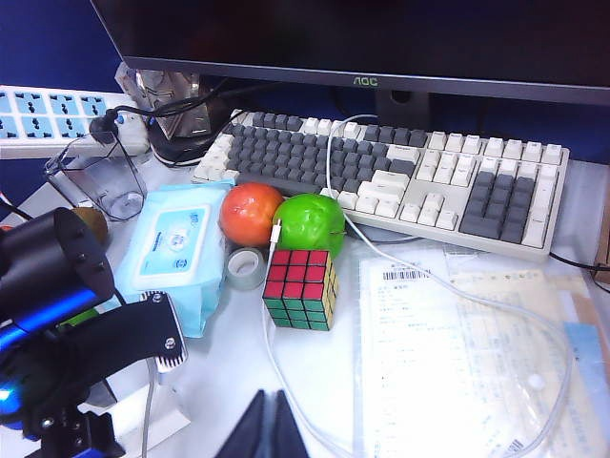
The estimated depth of pixel column 180, row 172 from the camera is 66.2 cm.
The estimated depth of pixel column 67, row 299 from the camera is 25.0 cm.
The estimated depth of pixel column 142, row 306 from the camera is 32.7 cm.
The estimated depth of pixel column 214, row 82 from the camera is 60.2 cm.
The estimated depth of pixel column 44, row 150 from the camera is 58.9 cm.
